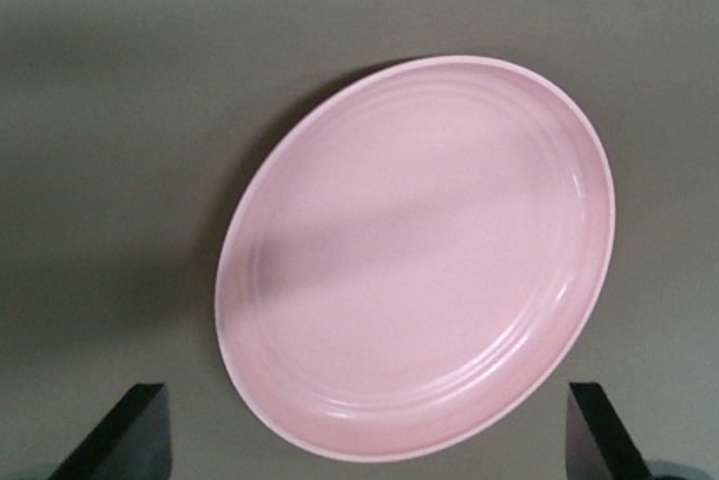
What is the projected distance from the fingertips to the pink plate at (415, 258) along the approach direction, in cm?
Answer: 16.0 cm more.
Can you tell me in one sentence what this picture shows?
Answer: An empty pink plate lies on a plain grey surface, with two dark gripper fingertips showing at the bottom edge.
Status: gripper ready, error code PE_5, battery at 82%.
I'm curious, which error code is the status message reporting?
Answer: The status message reports error code PE_5.
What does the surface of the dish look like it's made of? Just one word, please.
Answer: Plastic
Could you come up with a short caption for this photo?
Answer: Empty pink plate between gripper fingers
